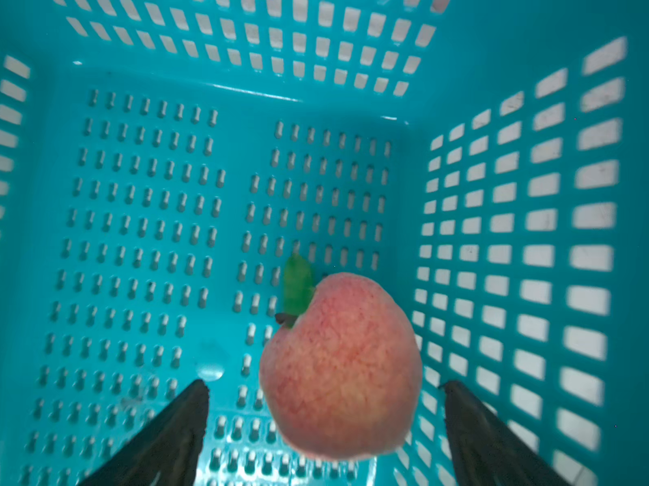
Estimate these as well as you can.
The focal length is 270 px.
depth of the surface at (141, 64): 142 millimetres
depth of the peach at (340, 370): 90 millimetres
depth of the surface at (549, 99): 91 millimetres
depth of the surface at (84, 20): 123 millimetres
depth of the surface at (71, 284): 139 millimetres
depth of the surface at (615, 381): 67 millimetres
